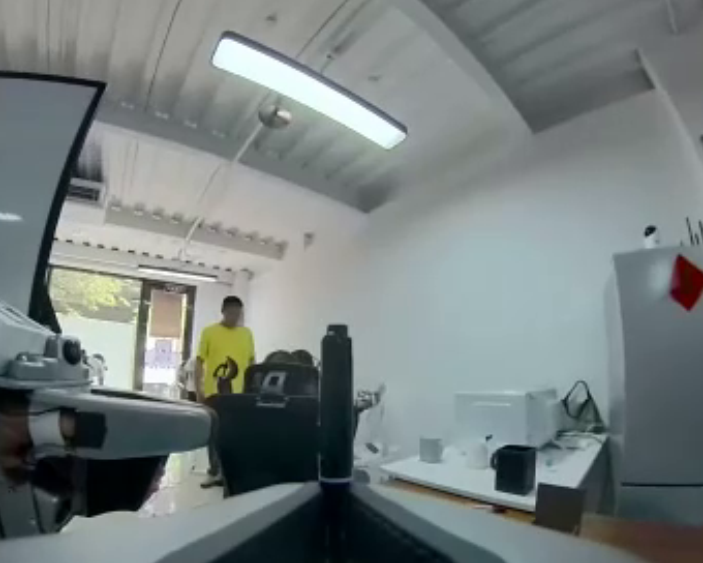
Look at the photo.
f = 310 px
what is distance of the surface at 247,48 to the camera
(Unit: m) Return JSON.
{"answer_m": 1.25}

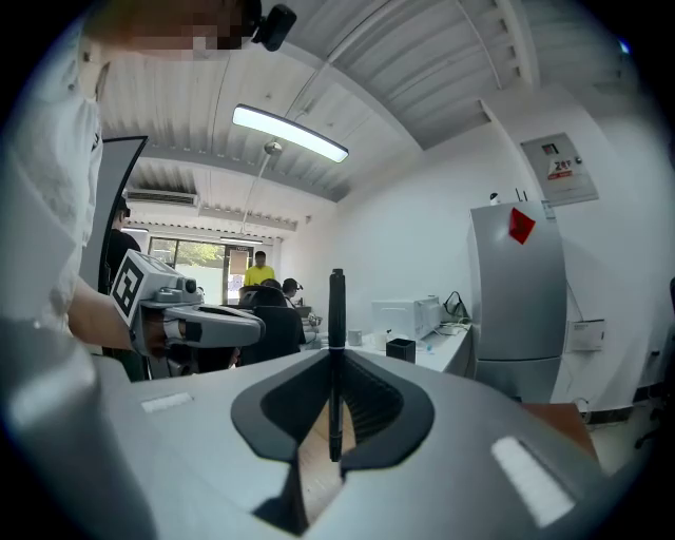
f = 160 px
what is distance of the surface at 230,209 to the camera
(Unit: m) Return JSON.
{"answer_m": 3.04}

